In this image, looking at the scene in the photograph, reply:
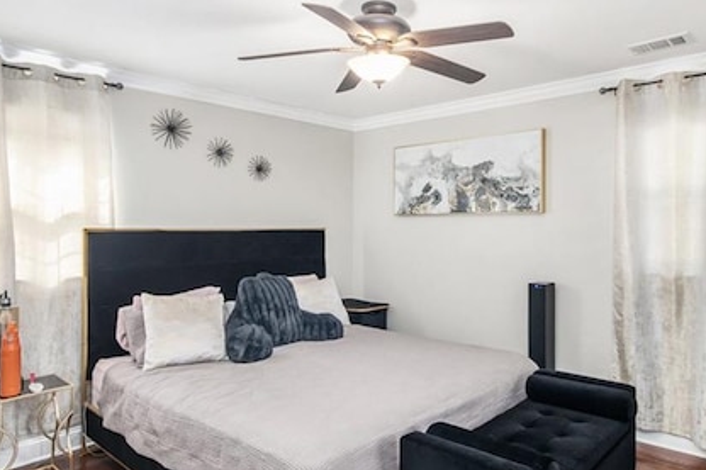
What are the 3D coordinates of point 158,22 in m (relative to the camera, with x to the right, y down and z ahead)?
(-1.04, -1.14, 2.90)

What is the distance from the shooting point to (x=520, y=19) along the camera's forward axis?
2736mm

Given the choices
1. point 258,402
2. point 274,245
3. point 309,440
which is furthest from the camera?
point 274,245

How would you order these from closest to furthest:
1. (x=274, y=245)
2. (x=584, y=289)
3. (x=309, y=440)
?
(x=309, y=440) < (x=584, y=289) < (x=274, y=245)

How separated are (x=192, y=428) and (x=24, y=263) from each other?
175 centimetres

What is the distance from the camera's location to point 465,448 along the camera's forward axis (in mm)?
1991

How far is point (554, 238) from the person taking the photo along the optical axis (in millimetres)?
4031

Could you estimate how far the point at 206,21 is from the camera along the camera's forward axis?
9.35ft

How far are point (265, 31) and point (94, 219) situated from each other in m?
1.77

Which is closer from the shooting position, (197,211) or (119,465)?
(119,465)

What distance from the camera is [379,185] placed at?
17.3ft

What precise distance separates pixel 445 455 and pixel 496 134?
3.02 metres

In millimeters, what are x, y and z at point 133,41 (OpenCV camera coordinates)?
(-1296, -1149, 3204)

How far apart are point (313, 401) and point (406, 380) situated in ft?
1.86

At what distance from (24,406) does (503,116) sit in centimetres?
401

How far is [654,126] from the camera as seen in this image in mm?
3457

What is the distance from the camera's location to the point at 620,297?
3575 millimetres

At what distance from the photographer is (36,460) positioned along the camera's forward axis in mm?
3455

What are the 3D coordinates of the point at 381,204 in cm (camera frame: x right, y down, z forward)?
(30, -31, 527)

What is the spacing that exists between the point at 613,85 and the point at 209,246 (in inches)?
128

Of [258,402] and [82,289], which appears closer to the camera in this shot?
[258,402]

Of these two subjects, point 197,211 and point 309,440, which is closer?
point 309,440

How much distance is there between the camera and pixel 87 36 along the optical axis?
314 cm
